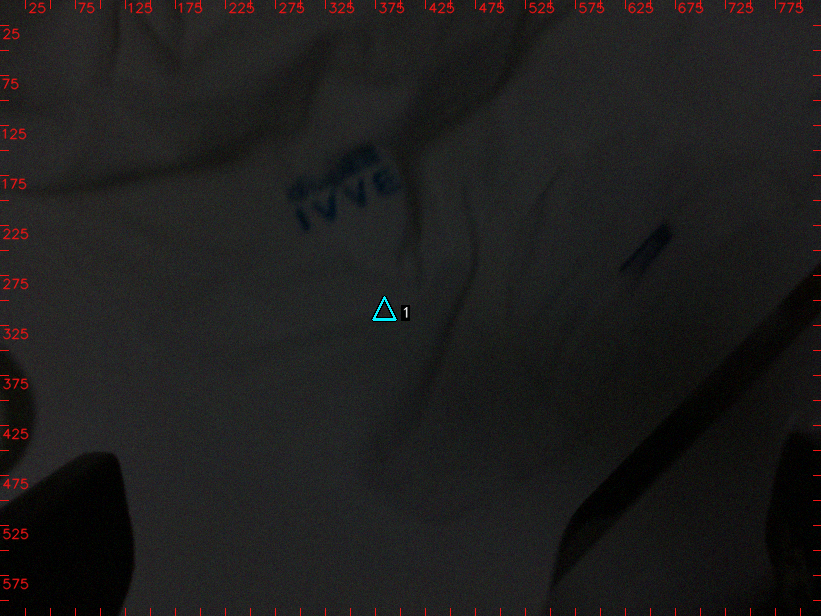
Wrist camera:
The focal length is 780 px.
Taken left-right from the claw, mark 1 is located 1.7 cm left.
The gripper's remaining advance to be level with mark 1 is 21.5 cm.
